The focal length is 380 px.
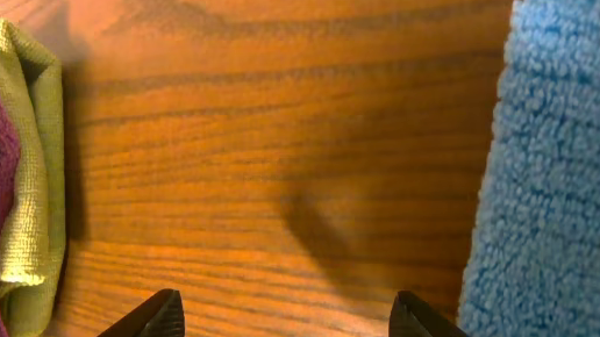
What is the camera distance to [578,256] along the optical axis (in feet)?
0.27

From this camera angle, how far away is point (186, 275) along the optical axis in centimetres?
15.1

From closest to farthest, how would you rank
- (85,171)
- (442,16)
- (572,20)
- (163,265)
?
1. (572,20)
2. (442,16)
3. (163,265)
4. (85,171)

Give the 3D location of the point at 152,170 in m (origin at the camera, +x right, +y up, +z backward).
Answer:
(-0.065, -0.001, -0.165)

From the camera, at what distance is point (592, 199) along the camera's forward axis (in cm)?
8.3

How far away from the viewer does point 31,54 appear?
7.46 inches

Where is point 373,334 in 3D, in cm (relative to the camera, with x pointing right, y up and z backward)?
(2.2, -4.9, -11.1)

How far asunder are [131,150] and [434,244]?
13.7 centimetres

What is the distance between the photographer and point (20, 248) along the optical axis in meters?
0.16

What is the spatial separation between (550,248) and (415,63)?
0.190 ft

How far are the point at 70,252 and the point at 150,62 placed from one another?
0.11 metres

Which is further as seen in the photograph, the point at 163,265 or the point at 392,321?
the point at 163,265

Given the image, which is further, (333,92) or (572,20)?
(333,92)

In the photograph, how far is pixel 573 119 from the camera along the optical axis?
0.09 meters

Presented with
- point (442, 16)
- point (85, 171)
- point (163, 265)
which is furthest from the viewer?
point (85, 171)

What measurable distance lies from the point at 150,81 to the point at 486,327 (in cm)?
15.6

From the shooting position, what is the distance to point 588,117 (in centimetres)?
8.4

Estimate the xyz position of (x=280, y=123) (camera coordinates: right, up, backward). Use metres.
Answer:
(-0.007, 0.015, -0.131)

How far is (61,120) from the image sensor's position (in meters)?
0.20

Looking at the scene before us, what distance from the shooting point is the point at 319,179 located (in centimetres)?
12.3

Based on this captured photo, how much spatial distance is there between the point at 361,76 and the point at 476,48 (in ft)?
0.10

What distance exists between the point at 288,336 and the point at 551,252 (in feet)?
0.27

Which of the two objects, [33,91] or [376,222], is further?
[33,91]
